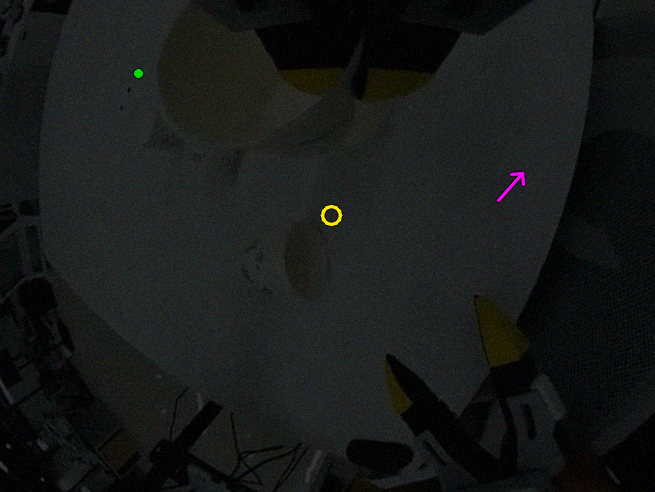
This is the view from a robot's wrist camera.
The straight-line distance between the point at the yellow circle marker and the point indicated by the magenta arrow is 7.6 in.
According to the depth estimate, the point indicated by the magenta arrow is 8.8 in from the camera.
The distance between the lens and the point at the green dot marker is 13.4 in.
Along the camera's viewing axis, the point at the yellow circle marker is 11.7 in out.
